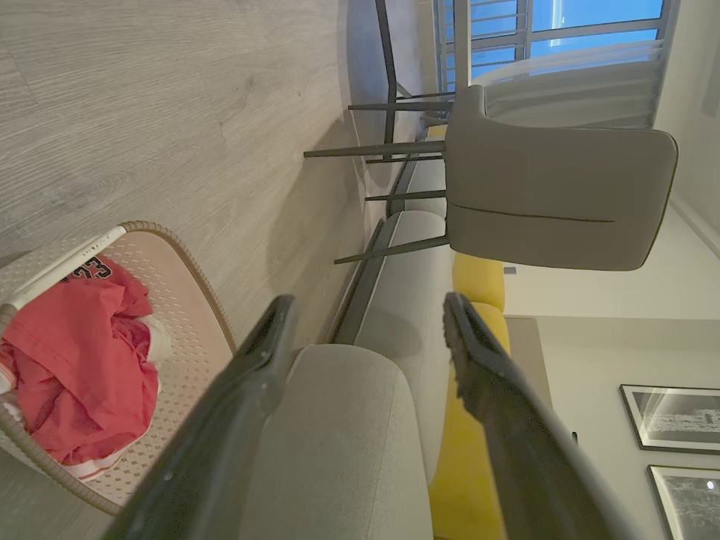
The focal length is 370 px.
<question>Work out how far the surface at column 311, row 295 is from the camera's viewpoint. Answer in metres.</question>
<answer>The depth of the surface at column 311, row 295 is 1.123 metres.</answer>
<question>What's the depth to the surface at column 69, row 262 in metres?</question>
<answer>Along the camera's viewing axis, the surface at column 69, row 262 is 0.309 metres out.</answer>
<question>How far is the surface at column 649, row 490 to the surface at column 488, row 266 in metres?</question>
<answer>The straight-line distance between the surface at column 649, row 490 and the surface at column 488, row 266 is 1.541 metres.</answer>
<question>Which sits further from the lens, the surface at column 488, row 266 or the surface at column 93, row 432?</question>
<answer>Of the surface at column 93, row 432 and the surface at column 488, row 266, the more distant from the viewpoint is the surface at column 488, row 266.</answer>
<question>Say the depth of the surface at column 77, row 472. Answer in metres.</question>
<answer>The distance between the lens and the surface at column 77, row 472 is 0.414 metres.</answer>
<question>Calculate the distance from the surface at column 311, row 295 to the surface at column 93, row 432. Answer in metres.</question>
<answer>A string stretched from the surface at column 311, row 295 to the surface at column 93, row 432 would measure 0.721 metres.</answer>
<question>Which is more close to camera, the surface at column 697, row 20 or the surface at column 649, row 490?</question>
<answer>In the depth comparison of the surface at column 697, row 20 and the surface at column 649, row 490, the closer one is the surface at column 649, row 490.</answer>
<question>What is the Euclidean distance between the surface at column 697, row 20 and the surface at column 69, row 262 in metres?</question>
<answer>The 3D distance between the surface at column 697, row 20 and the surface at column 69, row 262 comes to 4.301 metres.</answer>
